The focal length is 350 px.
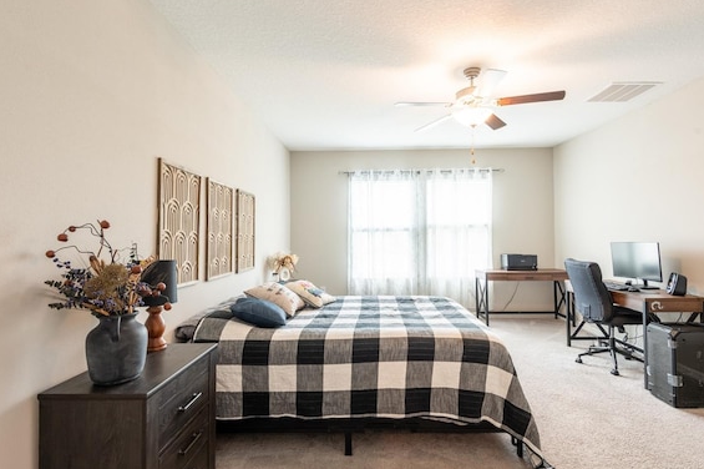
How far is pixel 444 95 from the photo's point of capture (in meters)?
3.29

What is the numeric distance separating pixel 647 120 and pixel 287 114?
3794 mm

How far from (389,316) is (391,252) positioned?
8.95 ft

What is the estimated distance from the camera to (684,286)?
2.90 m

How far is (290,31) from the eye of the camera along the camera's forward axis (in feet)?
7.60

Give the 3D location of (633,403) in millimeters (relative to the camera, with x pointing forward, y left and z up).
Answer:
(2568, -2153, -1291)

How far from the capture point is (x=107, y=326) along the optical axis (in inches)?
50.4

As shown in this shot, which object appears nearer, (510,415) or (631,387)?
(510,415)

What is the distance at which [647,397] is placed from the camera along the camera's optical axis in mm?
2663

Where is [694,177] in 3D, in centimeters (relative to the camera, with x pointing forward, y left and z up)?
(302, -306, 51)

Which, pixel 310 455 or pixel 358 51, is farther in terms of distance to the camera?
pixel 358 51

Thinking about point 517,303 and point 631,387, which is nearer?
point 631,387

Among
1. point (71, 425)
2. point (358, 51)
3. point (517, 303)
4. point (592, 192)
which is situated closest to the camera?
point (71, 425)

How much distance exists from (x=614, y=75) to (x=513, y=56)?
105 centimetres

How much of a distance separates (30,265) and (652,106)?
4965 millimetres

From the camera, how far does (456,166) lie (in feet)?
17.6

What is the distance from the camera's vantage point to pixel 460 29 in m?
2.24

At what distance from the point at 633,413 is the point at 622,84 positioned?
8.93 feet

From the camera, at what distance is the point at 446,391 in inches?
79.5

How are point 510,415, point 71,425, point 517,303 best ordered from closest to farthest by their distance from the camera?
point 71,425 → point 510,415 → point 517,303

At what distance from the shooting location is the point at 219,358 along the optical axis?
211 cm

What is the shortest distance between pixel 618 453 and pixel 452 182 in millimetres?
3946

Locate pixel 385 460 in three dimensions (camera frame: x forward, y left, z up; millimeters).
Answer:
(1961, -193, -1292)
